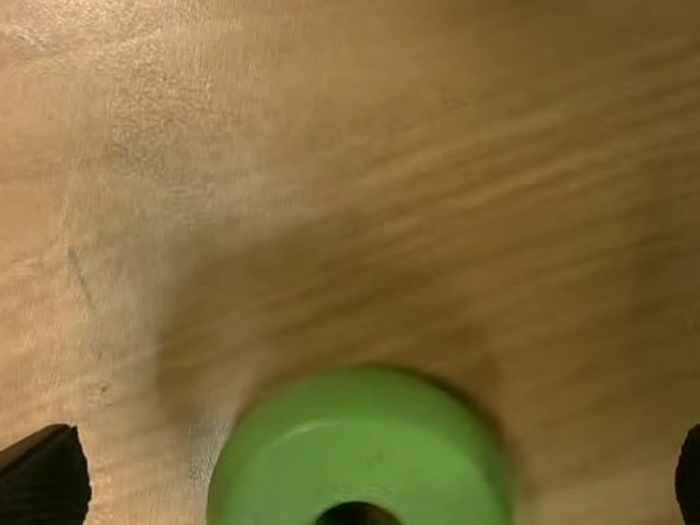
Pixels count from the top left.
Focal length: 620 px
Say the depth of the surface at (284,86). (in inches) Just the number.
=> 4
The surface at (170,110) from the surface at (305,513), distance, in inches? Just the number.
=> 3
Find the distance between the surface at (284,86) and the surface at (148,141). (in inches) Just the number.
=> 1
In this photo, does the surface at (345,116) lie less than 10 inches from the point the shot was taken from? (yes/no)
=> Yes.
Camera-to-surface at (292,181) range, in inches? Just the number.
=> 4
